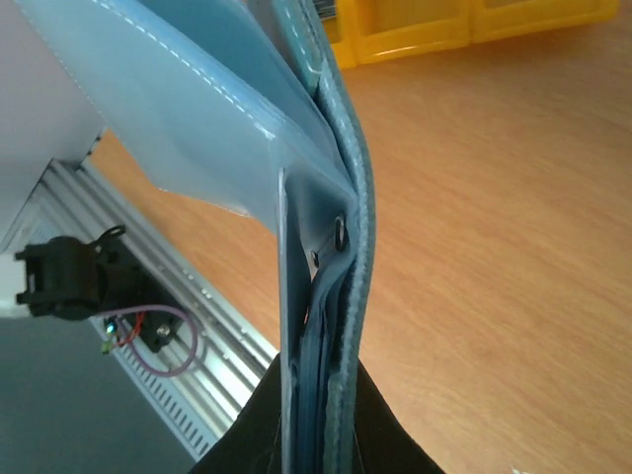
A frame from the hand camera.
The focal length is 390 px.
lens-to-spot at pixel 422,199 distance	41.0 cm
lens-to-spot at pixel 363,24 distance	42.4 cm
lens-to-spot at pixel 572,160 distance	36.0 cm
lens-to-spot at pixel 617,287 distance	33.0 cm
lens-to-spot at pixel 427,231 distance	40.3 cm
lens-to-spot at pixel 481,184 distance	38.9 cm
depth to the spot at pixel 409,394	38.2 cm
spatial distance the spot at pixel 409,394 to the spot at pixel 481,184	22.2 cm
